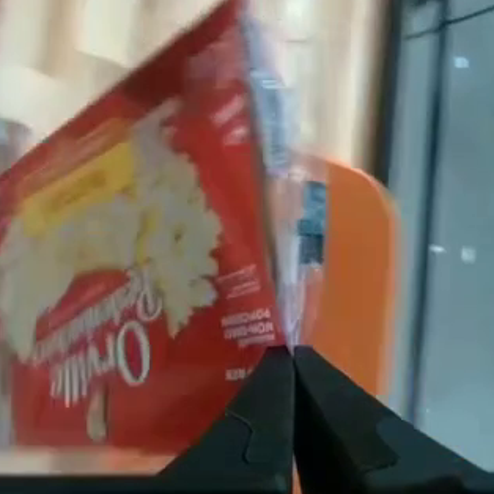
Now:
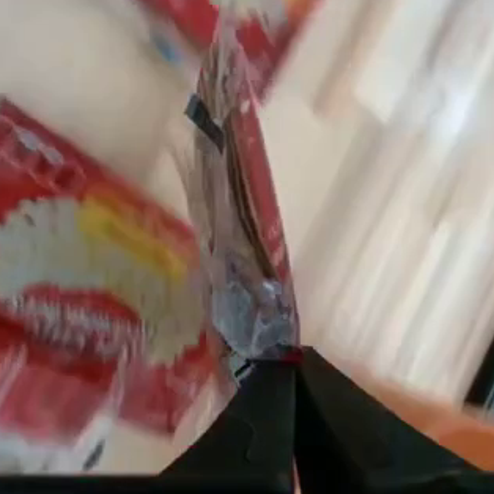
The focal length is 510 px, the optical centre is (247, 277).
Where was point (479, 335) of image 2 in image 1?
hidden
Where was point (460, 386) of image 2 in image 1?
hidden
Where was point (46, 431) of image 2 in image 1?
out of view
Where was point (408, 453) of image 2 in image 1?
on the gripper
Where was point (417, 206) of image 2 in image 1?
hidden
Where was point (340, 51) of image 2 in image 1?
[50, 25]
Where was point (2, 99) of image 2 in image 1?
out of view
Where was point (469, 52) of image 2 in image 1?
out of view
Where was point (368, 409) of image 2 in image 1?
on the gripper
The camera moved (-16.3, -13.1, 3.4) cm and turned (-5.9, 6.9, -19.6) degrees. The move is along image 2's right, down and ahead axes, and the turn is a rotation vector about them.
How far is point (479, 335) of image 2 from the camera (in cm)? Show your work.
Match in image 1: hidden, so can't triangulate
Estimated depth ≈ 46.9 cm
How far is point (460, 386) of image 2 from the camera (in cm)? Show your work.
Match in image 1: hidden, so can't triangulate
Estimated depth ≈ 47.2 cm
